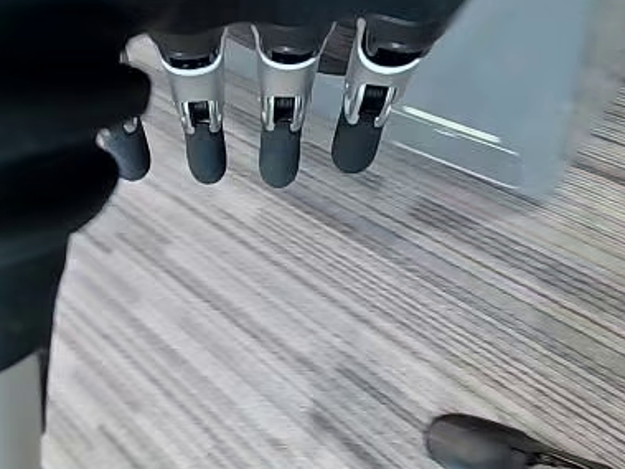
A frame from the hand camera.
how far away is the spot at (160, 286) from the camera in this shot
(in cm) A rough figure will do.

The spot at (160, 286) has a depth from the camera of 77 cm.

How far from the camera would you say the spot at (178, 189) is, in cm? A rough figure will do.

The z-distance from the camera to the spot at (178, 189) is 80 cm.

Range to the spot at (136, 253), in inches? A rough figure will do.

The spot at (136, 253) appears at a camera distance of 32 in.

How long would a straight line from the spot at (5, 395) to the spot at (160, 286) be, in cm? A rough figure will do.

Measured in 3D, the distance from the spot at (5, 395) to the spot at (160, 286) is 73 cm.

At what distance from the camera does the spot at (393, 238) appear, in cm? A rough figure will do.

From where the picture was taken, the spot at (393, 238) is about 67 cm away.

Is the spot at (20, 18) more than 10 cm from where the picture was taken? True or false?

false

